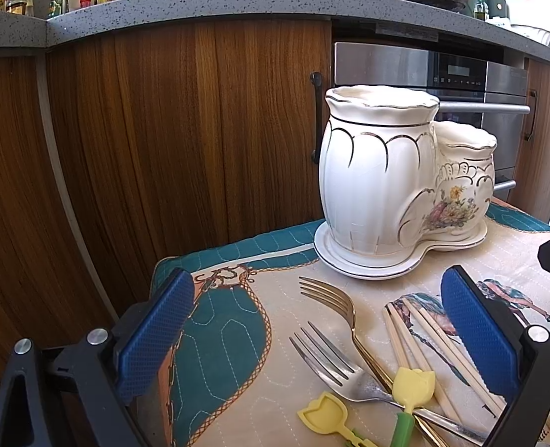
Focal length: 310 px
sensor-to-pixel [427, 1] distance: 60.9cm.
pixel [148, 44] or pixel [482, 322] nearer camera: Pixel [482, 322].
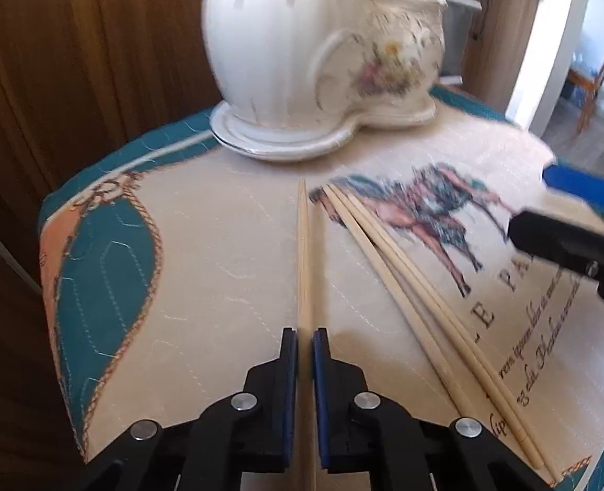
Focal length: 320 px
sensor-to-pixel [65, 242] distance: 16.1cm.
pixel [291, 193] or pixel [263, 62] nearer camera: Pixel [263, 62].
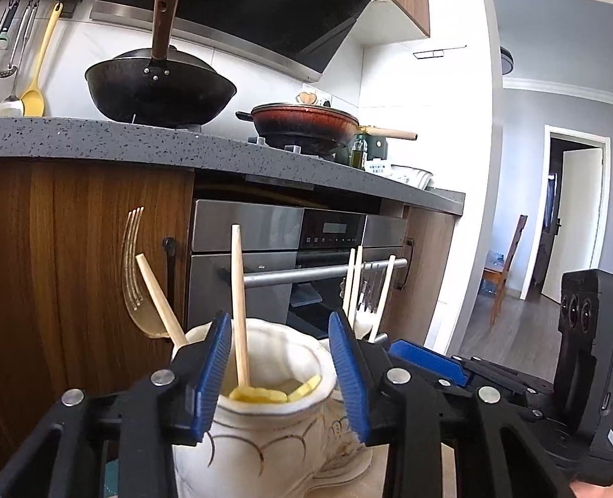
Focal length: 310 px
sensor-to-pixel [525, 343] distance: 180.2cm.
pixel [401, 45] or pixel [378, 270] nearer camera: Pixel [378, 270].
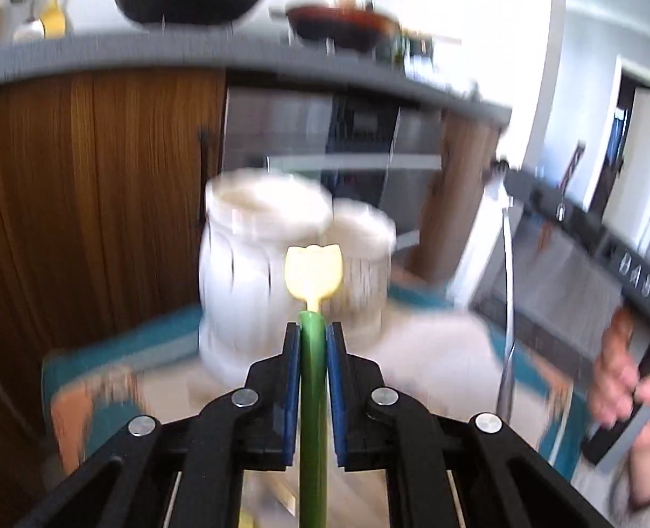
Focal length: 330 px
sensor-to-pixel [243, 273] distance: 19.6cm.
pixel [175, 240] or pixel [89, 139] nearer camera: Pixel [89, 139].
